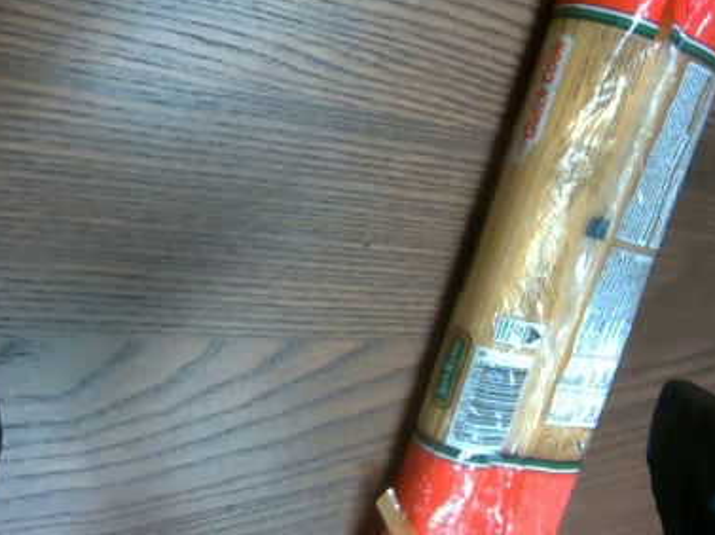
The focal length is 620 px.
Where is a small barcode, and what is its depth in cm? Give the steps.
Position in the image: (495, 380)
Edge pixels: (473, 450), (503, 360)
Span in pixels = √((503 − 473)² + (450 − 360)²) = 95 px
Actual span ≈ 4.0 cm
Depth = focal length × actual span / span in pixels = 620 × 4.0 / 95 = 26.1 cm
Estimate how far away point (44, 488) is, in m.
0.22
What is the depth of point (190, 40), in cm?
20.0
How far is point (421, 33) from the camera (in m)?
0.23
